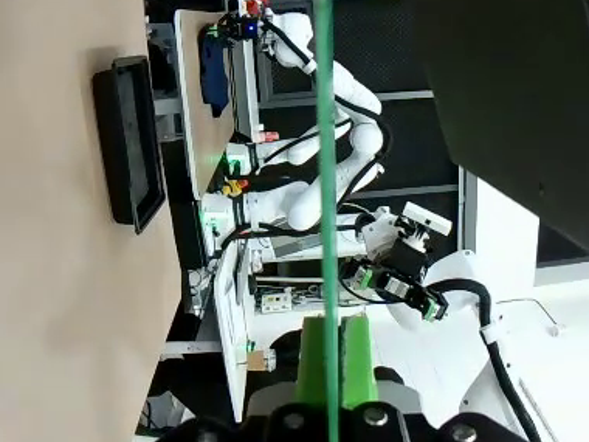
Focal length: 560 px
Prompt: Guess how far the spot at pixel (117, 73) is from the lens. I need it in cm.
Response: roughly 57.9 centimetres

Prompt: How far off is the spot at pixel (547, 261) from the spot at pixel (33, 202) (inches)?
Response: roughly 222.3 inches

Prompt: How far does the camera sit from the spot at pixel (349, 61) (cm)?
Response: roughly 456.0 centimetres

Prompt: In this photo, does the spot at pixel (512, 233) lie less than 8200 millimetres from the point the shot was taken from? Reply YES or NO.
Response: YES

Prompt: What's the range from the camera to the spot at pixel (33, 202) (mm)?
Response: roughly 407 millimetres

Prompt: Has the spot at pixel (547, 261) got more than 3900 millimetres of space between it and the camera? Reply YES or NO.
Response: YES

